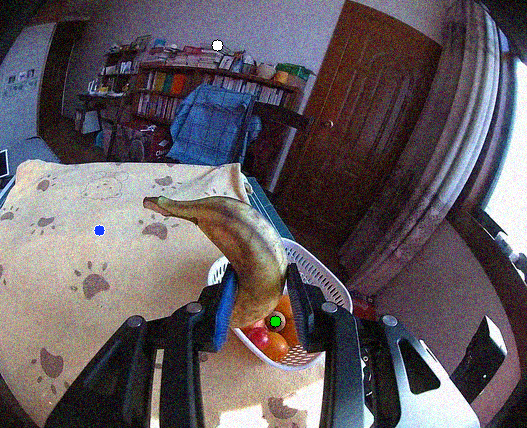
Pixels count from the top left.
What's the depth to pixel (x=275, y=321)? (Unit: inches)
The depth is 8.9 in.

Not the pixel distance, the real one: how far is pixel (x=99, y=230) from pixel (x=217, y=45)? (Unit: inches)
Straight line: 61.3 in.

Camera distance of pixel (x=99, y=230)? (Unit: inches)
10.2 in or so.

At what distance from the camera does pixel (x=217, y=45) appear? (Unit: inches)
42.8 in.

